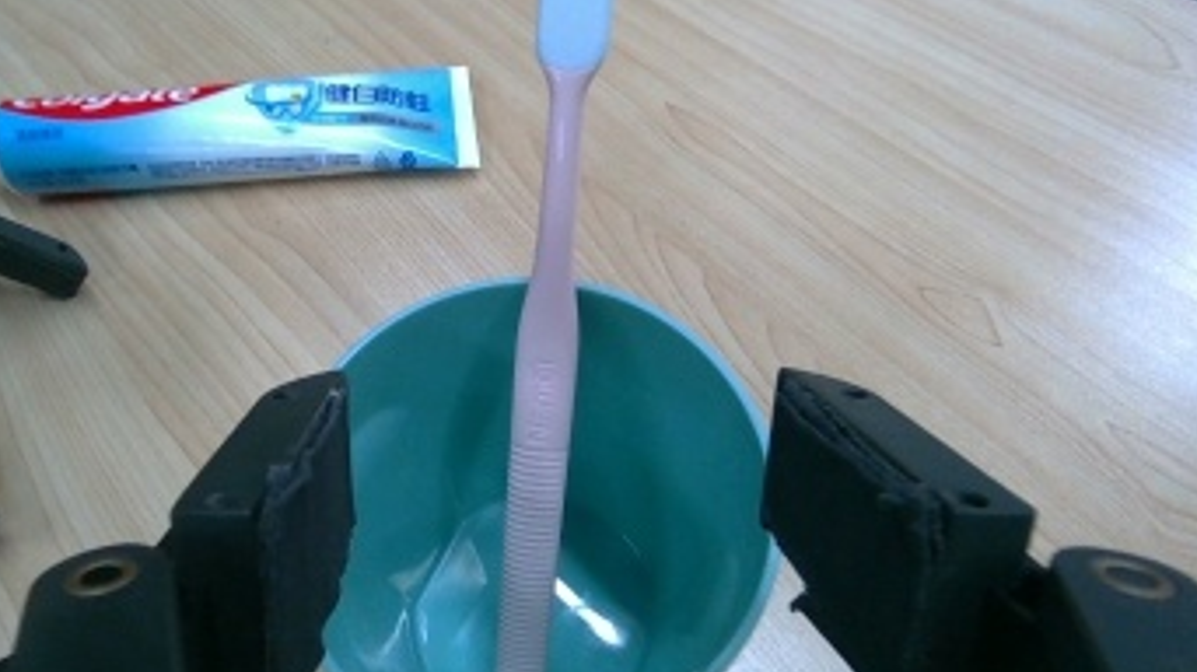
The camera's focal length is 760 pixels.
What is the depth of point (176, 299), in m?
0.285
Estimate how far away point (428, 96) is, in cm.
31.2
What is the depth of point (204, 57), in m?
0.355
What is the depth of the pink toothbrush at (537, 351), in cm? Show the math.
Actual size ~ 1.2 cm
Endpoints: (515, 350), (574, 354)
Apparent size = sqrt((574 - 515)**2 + (354 - 350)**2) = 59 px
Distance from the camera = focal length * actual size / apparent size = 760 * 1.2 / 59 = 15.5 cm
